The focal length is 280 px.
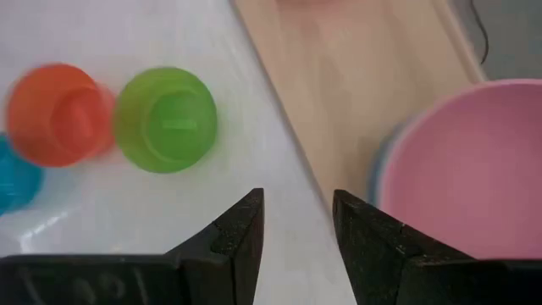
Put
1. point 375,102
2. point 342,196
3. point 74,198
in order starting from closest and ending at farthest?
point 342,196, point 375,102, point 74,198

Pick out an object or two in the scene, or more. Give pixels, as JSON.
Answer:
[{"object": "stacked pink bowl", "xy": [448, 169]}]

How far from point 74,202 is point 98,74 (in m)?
0.170

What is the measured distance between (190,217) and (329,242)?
6.90 inches

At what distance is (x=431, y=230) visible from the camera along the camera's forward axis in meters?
0.213

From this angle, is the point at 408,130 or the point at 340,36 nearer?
the point at 408,130

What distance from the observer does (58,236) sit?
348mm

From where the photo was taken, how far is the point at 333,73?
0.300m

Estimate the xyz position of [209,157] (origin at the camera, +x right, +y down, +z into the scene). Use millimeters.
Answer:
(-81, 4, 347)

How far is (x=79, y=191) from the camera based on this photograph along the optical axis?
0.351 metres

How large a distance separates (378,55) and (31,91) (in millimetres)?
401

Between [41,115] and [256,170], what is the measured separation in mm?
275

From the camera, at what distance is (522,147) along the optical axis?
0.657 ft

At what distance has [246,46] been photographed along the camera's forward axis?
1.165 ft

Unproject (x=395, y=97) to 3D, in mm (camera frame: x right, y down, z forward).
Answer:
(131, -61, 295)

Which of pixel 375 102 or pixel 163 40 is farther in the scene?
pixel 163 40

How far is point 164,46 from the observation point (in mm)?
359

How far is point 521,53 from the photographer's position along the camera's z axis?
1109mm
